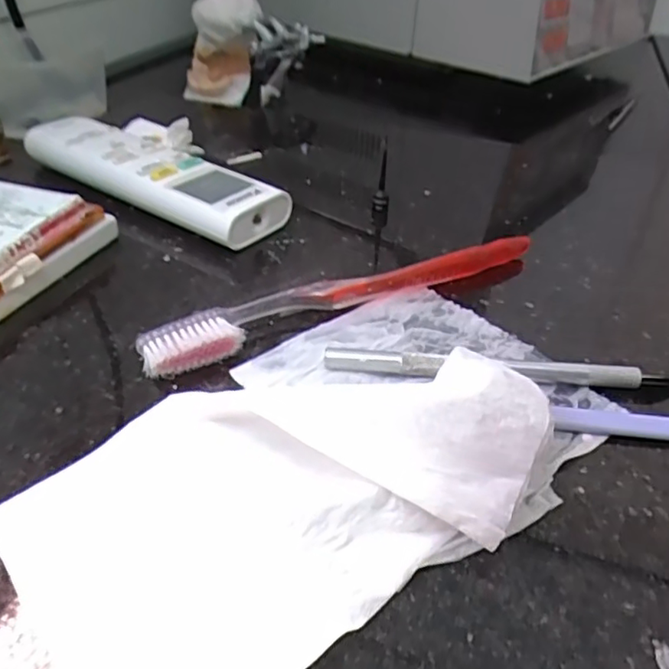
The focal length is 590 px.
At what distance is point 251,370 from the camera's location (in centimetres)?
22.4

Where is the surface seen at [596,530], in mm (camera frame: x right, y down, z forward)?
(77, 57, 174)

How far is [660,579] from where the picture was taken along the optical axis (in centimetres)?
16.1

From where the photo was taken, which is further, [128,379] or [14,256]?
[14,256]

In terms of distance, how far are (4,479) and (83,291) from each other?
106 mm

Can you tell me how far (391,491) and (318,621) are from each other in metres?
0.038

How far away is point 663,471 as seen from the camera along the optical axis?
0.191 m

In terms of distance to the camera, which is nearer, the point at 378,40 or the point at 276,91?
the point at 276,91

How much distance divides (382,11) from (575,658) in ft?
2.185

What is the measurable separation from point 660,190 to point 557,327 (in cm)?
74.6

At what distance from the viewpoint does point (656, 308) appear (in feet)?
0.874

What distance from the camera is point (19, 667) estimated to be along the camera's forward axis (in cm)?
13.8

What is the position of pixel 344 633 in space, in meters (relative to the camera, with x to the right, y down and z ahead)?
(0.003, 0.073, 0.145)

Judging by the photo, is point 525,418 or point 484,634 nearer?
point 484,634

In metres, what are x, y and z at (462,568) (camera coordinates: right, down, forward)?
(0.035, 0.064, 0.162)

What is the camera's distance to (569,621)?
0.151 m

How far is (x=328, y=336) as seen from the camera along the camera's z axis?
9.43 inches

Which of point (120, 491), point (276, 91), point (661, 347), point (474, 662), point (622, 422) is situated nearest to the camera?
point (474, 662)

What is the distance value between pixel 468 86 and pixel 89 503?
56.1 centimetres

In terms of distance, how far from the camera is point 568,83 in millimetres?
632

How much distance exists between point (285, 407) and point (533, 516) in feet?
0.262

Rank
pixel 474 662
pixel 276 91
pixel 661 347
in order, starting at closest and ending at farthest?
1. pixel 474 662
2. pixel 661 347
3. pixel 276 91

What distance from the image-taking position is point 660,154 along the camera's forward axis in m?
0.784
